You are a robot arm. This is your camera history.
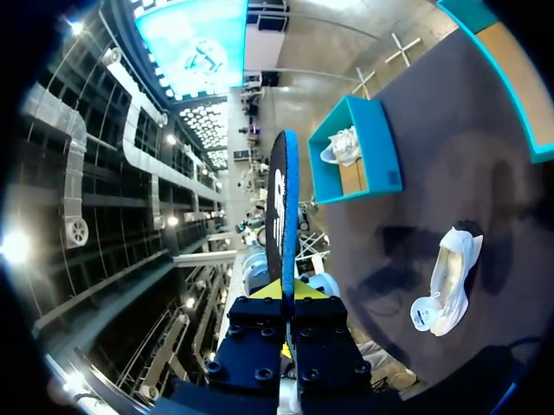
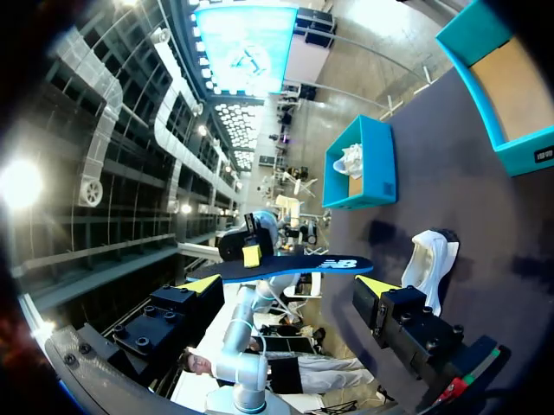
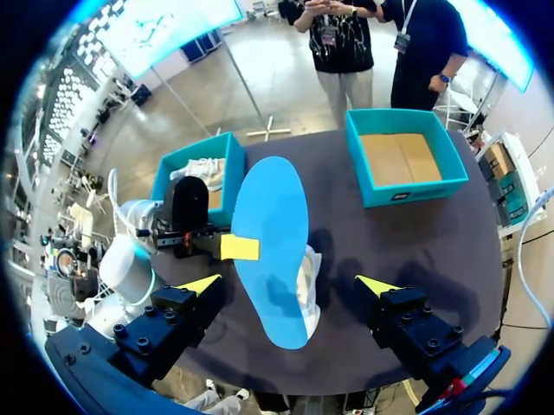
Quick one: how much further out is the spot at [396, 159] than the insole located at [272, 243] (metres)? 0.38 meters
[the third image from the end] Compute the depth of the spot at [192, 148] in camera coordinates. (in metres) 6.51 meters
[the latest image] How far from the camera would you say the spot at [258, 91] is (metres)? 2.03 meters
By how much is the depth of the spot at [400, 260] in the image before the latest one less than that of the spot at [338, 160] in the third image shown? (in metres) 0.14 meters
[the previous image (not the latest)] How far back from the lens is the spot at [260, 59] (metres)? 1.03 meters
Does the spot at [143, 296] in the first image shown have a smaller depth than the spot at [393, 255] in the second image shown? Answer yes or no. no
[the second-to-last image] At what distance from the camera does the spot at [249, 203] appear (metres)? 7.13 meters
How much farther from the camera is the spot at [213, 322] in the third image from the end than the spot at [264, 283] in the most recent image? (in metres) 6.14 meters
